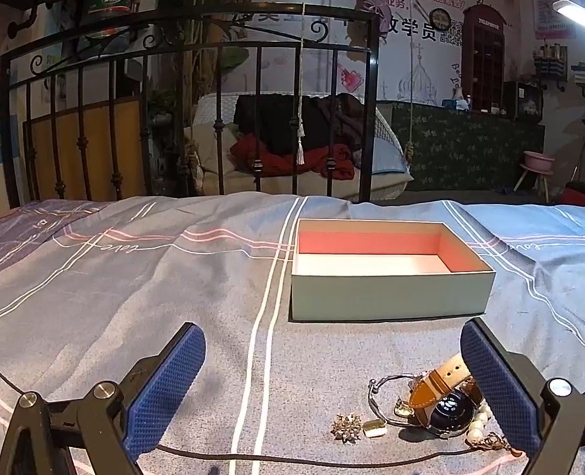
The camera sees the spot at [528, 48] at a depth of 234.3 centimetres.
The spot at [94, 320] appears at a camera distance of 26.6 centimetres.
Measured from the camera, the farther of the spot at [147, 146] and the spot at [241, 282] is the spot at [147, 146].
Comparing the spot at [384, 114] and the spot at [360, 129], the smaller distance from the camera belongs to the spot at [360, 129].
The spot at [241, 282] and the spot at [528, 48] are 392.3 centimetres apart.
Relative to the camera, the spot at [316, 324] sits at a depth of 28.2 centimetres.
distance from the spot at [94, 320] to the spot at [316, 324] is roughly 22.0 centimetres
